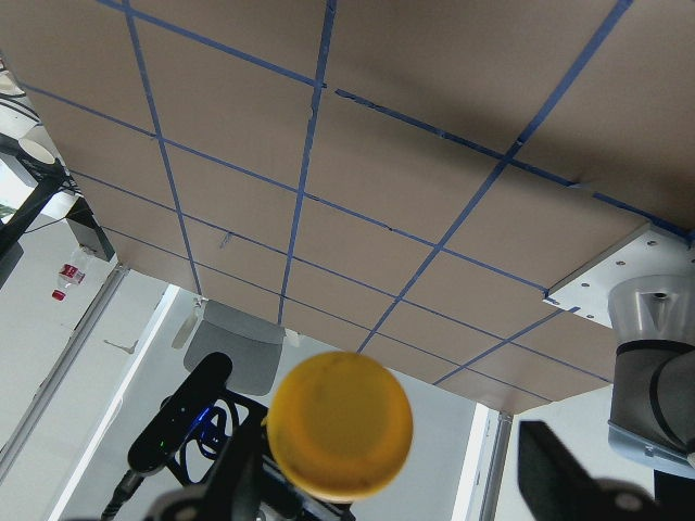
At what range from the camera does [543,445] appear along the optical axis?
0.439 feet

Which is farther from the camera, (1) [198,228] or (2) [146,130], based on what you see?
(1) [198,228]

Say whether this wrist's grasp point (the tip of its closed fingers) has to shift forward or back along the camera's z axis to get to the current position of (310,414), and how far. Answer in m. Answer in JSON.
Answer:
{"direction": "back", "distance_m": 0.063}

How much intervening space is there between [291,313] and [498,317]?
547 millimetres

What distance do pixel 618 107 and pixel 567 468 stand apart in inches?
18.71

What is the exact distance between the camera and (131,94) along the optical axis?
2.327 feet

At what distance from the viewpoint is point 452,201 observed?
0.704 meters

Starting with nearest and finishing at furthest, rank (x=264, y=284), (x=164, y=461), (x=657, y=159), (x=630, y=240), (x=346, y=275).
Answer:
1. (x=164, y=461)
2. (x=657, y=159)
3. (x=630, y=240)
4. (x=346, y=275)
5. (x=264, y=284)

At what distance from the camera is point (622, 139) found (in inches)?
20.67

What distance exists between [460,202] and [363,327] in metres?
0.586

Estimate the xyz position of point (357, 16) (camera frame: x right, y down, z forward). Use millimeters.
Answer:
(9, -242, 496)

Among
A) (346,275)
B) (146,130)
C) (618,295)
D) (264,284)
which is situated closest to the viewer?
(618,295)

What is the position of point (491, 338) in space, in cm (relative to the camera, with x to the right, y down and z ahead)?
(29.6, 15.8, 104.9)

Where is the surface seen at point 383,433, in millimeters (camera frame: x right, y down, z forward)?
(7, 33, 96)

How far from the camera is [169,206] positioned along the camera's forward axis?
982 millimetres

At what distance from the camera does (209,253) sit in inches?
44.18

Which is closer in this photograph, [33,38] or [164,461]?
[164,461]

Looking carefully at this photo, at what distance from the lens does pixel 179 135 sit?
76.4cm

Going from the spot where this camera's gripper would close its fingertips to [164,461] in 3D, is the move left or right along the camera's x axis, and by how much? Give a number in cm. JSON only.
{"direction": "left", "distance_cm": 11.5}

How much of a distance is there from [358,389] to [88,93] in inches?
31.07

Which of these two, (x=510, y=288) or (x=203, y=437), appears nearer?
(x=203, y=437)

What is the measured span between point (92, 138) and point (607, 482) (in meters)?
0.909

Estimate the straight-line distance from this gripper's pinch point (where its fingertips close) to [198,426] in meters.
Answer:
0.183

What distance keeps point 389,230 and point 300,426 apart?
73.0 centimetres

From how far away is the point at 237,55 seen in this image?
58.9cm

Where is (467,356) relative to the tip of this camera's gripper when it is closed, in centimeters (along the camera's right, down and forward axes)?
(26.3, 16.1, 101.2)

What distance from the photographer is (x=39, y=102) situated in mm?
791
